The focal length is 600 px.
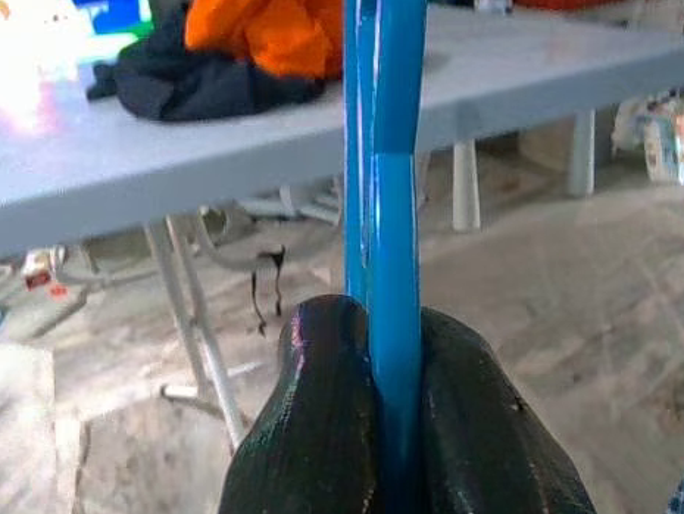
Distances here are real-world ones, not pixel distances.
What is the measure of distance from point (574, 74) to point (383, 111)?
1.711 ft

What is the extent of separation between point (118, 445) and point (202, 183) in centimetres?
91.5

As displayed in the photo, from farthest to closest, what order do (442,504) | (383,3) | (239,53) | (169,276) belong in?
(169,276) > (239,53) > (383,3) > (442,504)

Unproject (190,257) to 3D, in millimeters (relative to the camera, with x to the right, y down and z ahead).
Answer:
(-230, 0, 912)

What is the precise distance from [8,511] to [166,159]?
3.133 feet

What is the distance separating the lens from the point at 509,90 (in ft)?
1.70

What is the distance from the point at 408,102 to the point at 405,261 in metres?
0.02

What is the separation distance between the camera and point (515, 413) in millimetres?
65

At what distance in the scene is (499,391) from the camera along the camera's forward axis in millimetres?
68

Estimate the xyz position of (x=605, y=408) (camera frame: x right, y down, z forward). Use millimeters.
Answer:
(494, 284, 1102)

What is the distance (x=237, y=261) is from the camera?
94.1cm

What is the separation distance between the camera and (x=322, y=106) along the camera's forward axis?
0.50 metres

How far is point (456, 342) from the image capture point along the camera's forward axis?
0.247 feet

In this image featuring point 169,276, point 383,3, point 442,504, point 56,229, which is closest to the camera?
point 442,504

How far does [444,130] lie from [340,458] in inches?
18.59

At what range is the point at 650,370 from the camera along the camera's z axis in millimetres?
1175

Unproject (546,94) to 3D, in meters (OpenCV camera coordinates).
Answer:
(0.182, -0.144, 0.538)

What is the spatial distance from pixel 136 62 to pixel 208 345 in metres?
0.48

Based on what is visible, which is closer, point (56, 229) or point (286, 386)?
point (286, 386)

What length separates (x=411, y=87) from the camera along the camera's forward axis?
0.264ft

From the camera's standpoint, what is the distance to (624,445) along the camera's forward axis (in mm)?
1020

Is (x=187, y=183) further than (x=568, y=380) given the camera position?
No

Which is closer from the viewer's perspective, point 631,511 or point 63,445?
point 631,511
